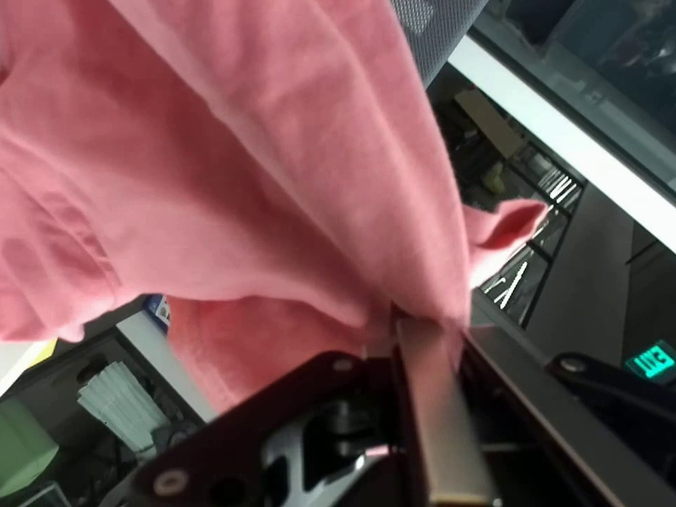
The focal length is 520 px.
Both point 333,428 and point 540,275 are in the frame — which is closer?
point 333,428

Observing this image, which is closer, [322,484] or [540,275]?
[322,484]

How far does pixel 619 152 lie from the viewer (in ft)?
6.098

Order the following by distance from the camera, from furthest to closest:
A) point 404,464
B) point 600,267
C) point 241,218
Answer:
point 600,267, point 241,218, point 404,464

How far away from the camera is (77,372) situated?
11.406 feet

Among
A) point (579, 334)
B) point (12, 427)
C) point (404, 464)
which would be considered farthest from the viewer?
point (579, 334)

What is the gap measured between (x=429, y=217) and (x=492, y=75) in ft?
6.750

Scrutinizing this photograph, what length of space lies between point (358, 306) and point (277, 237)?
0.101 feet

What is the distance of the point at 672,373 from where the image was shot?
3.902 metres

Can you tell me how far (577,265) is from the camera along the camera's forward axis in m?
5.620

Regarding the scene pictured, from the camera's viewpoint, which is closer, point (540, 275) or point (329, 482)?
point (329, 482)

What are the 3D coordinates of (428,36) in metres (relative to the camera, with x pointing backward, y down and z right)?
(-0.438, -0.183, 0.076)

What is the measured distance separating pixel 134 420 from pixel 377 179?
12.171 feet

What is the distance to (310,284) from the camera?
0.144m

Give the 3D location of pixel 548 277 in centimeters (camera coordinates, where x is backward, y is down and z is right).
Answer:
(-550.7, 25.1, 222.8)

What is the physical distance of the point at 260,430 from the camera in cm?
9.3

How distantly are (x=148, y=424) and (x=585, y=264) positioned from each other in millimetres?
4636

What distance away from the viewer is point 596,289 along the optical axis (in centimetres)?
541.9

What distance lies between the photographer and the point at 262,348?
0.519 ft

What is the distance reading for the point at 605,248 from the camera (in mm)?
5800

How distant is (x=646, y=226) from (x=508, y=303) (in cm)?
371.1

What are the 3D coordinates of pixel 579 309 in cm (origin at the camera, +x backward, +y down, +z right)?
(-524.1, 56.5, 242.3)

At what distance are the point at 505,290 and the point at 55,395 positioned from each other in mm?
4285
